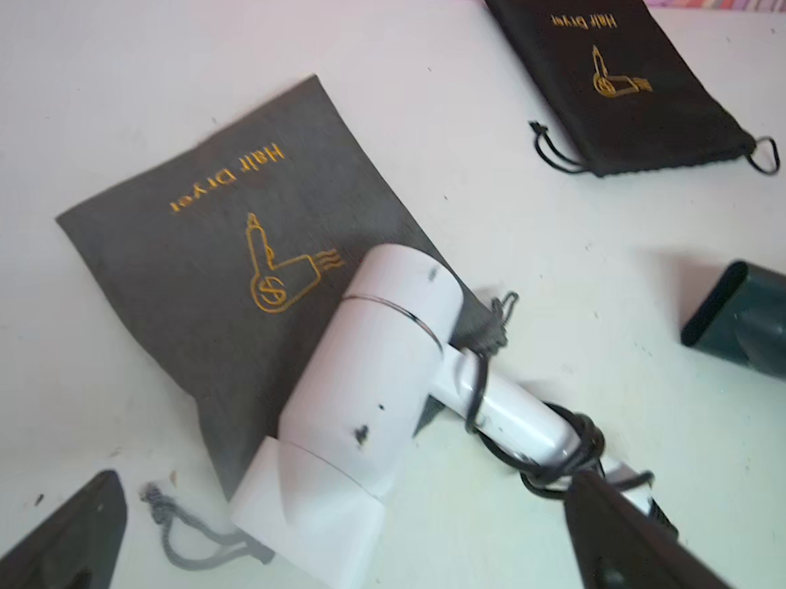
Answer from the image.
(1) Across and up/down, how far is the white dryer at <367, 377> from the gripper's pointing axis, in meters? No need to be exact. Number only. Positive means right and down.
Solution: 0.01, 0.07
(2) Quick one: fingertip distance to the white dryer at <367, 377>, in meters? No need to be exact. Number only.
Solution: 0.13
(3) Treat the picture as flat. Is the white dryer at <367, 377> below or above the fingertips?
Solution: above
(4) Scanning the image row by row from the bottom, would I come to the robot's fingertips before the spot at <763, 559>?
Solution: no
